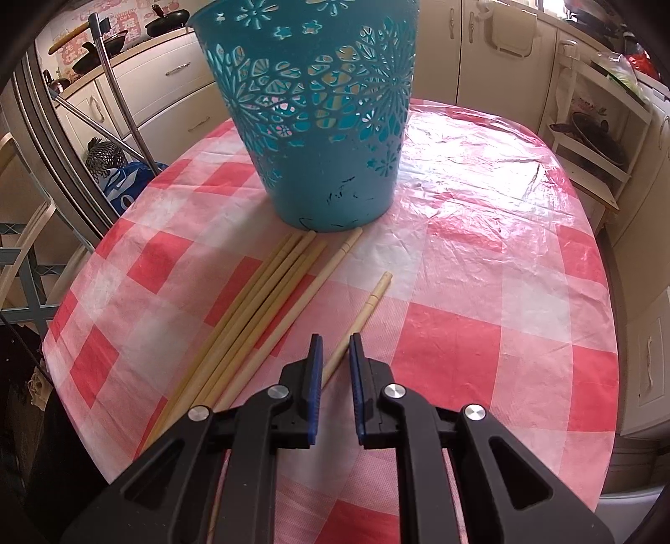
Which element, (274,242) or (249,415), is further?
(274,242)

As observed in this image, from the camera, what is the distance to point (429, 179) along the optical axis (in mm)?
200

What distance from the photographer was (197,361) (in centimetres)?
13.0

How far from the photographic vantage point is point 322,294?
5.87 inches

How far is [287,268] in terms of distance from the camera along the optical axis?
6.31 inches

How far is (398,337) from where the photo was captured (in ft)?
0.42

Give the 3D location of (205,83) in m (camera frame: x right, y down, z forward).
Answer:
(-0.662, -0.997, 0.887)

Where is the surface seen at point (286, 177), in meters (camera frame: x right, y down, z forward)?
(-0.029, -0.060, 0.140)

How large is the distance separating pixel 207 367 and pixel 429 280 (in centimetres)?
13.9

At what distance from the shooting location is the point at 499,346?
11.7 cm

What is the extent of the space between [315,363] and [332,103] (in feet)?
0.37

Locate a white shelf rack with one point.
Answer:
(590, 151)

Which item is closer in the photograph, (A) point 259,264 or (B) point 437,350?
(B) point 437,350

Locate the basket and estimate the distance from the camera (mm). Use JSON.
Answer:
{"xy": [318, 126], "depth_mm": 107}

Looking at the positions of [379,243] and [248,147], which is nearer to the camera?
[248,147]

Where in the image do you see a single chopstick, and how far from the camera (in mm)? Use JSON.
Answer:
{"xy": [364, 310], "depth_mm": 140}

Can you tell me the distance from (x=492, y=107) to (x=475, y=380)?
111.2 cm

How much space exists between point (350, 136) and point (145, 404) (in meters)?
0.20

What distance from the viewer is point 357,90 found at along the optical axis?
0.09 metres

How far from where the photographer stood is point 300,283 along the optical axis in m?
0.15
